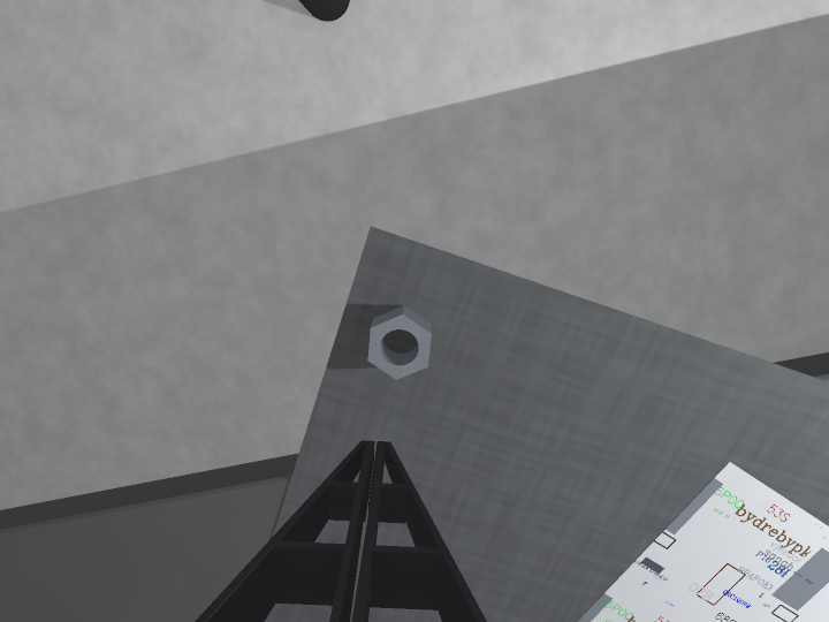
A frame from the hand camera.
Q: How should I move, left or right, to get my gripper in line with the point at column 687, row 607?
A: right
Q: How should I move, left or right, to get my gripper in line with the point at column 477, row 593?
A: right
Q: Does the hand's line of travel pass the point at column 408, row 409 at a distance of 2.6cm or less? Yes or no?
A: no
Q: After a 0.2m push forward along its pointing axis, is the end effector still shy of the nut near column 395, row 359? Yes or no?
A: no
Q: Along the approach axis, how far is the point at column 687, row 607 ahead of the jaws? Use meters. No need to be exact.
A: 0.13m
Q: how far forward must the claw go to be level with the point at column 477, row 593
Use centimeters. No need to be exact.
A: 13cm
